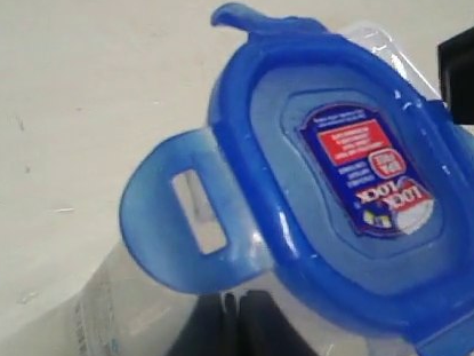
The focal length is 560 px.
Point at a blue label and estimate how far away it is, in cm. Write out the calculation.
Location: (385, 197)
Opposite edges: (332, 104), (406, 234)
Span in the image = √((406 − 332)² + (234 − 104)²) = 150 px
True span ≈ 4.0 cm
Depth = focal length × true span ÷ span in the image = 560 × 4.0 ÷ 150 = 14.9 cm
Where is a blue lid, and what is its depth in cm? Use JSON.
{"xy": [346, 188], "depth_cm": 14.3}
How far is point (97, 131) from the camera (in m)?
0.32
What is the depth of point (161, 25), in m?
0.39
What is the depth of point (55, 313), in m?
0.27
